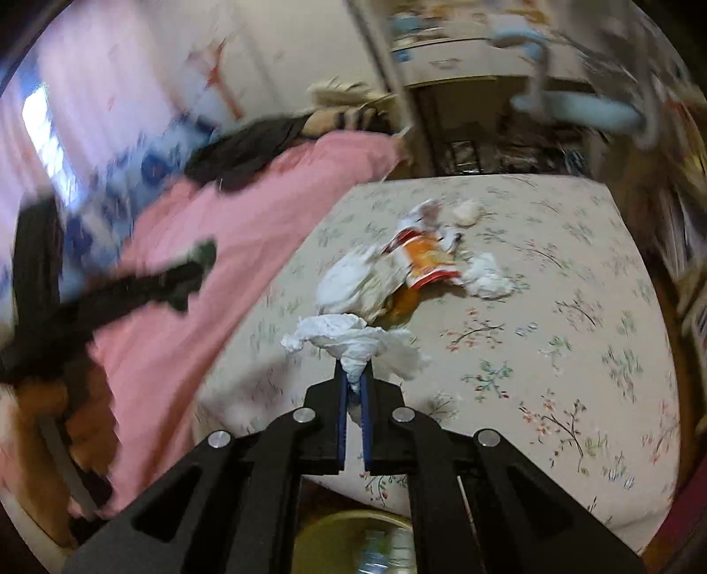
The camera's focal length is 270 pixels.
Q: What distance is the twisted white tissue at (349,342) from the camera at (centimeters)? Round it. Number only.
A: 12
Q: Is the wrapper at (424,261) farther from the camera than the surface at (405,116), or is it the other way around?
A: surface at (405,116)
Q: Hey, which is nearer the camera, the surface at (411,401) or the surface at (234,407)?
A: surface at (411,401)
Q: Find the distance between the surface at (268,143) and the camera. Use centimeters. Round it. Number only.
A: 76
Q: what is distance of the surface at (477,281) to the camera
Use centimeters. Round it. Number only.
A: 25
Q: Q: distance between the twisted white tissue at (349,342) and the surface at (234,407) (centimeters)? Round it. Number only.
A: 20
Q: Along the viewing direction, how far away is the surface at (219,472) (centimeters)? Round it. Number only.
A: 5
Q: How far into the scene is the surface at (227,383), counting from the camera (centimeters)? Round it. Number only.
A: 28
